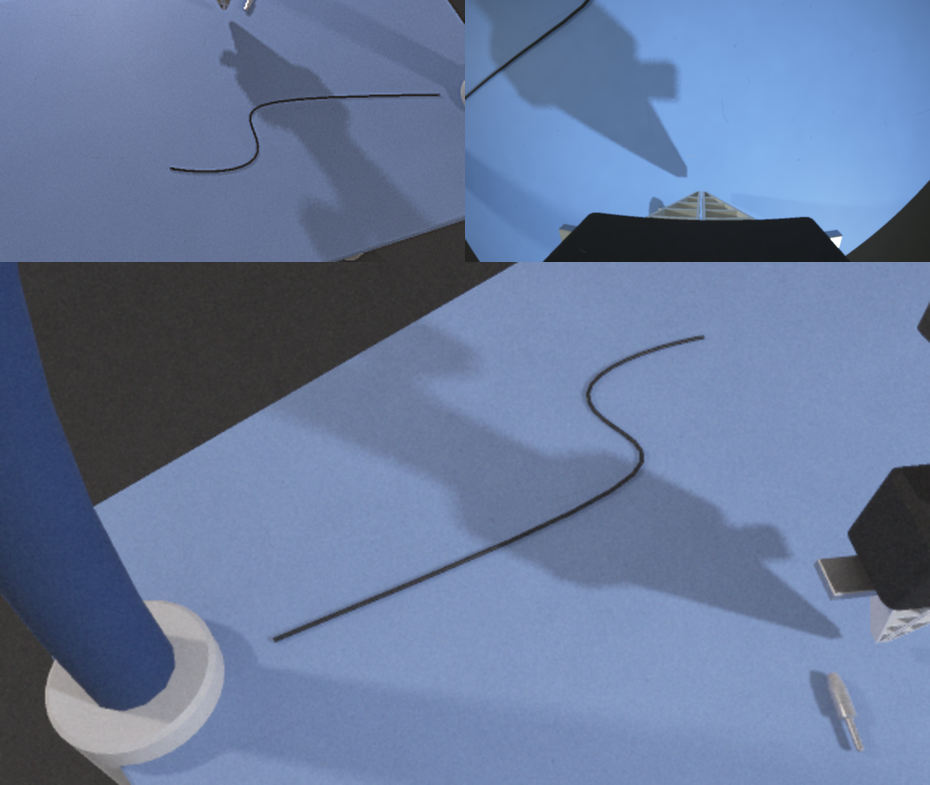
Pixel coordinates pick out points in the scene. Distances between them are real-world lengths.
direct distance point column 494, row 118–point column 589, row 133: 4.7 inches
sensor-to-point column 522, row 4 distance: 6.4 inches
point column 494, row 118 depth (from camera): 6.9 inches
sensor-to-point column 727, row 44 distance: 6.3 inches
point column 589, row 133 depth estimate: 6.7 inches
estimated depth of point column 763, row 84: 6.3 inches
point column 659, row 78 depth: 6.5 inches
